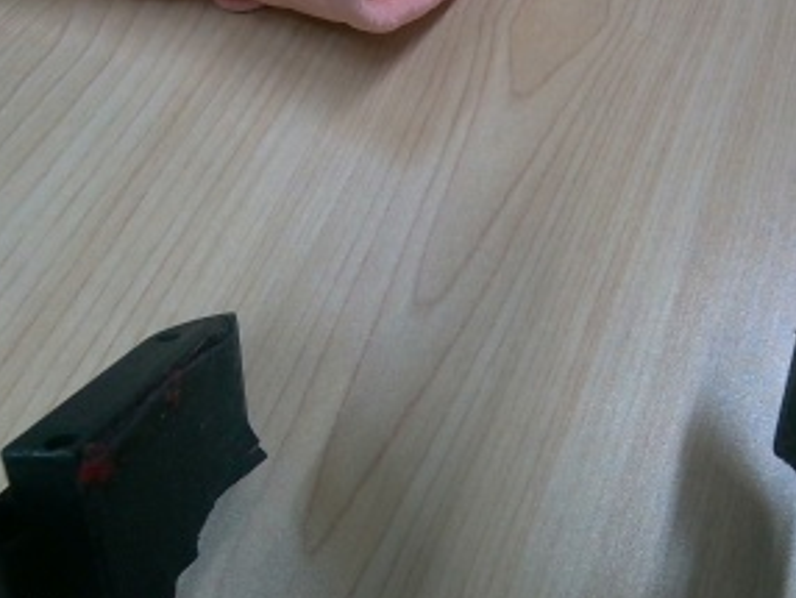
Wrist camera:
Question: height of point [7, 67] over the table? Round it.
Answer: 0cm

